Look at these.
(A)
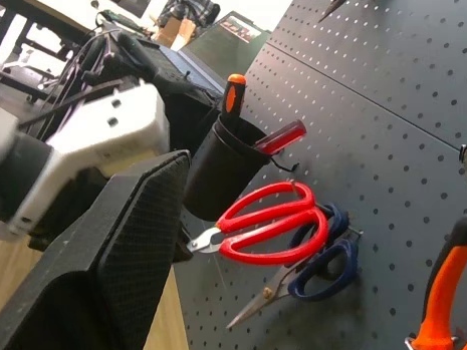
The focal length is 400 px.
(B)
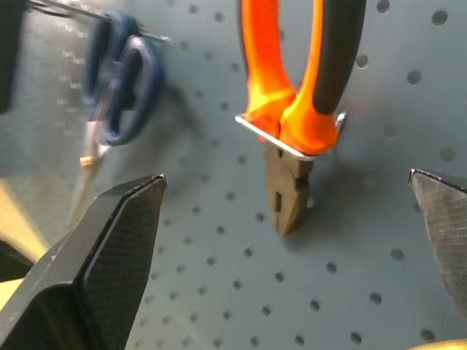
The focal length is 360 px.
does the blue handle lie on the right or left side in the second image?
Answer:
left
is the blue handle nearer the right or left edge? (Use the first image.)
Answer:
right
